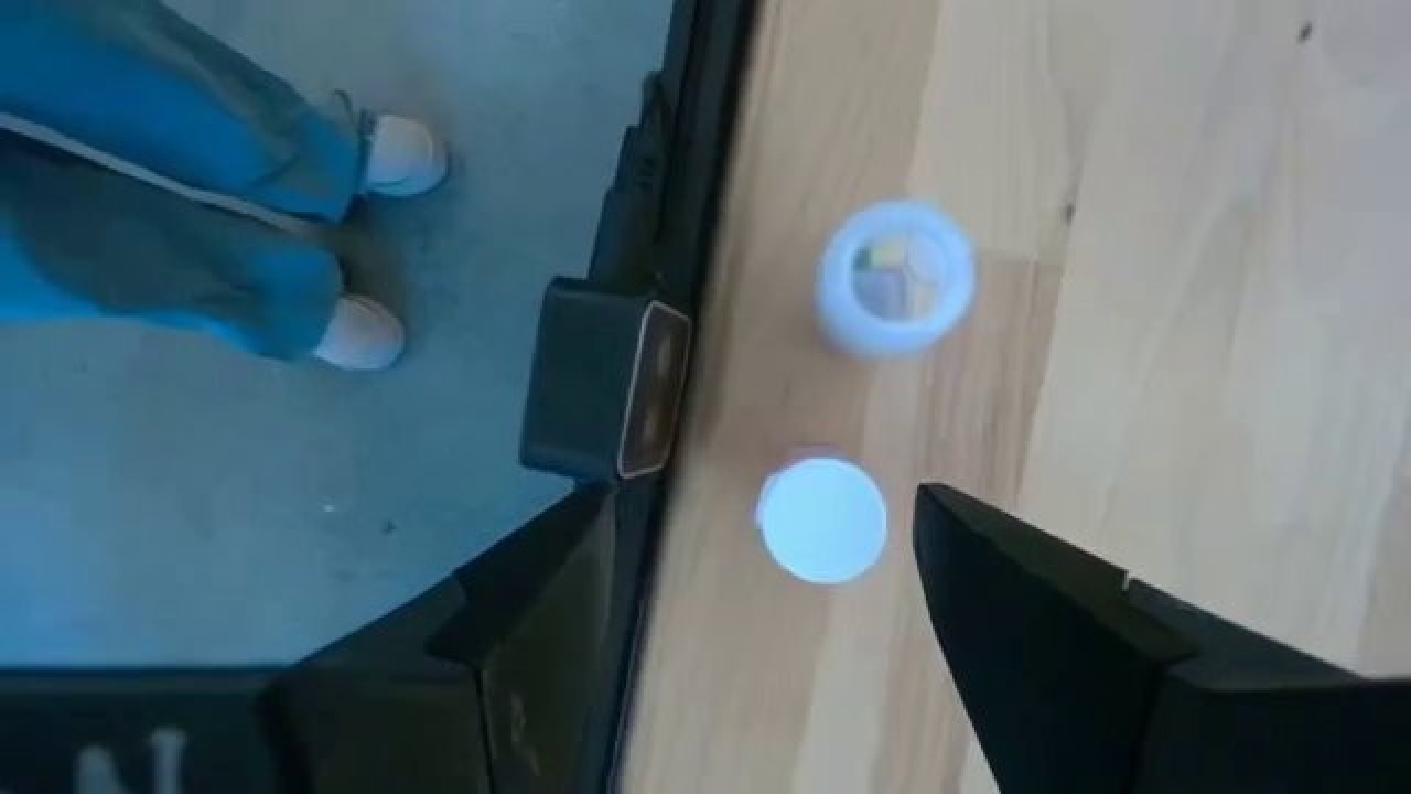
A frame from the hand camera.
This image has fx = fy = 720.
Cutting away the image from the top down, is the white cap at column 821, row 514 gone before the small bottle at column 898, row 256?
no
If y counts upward from the bottom of the image, does min(y of the white cap at column 821, row 514, y of the small bottle at column 898, row 256) equal the y of the white cap at column 821, row 514?
yes
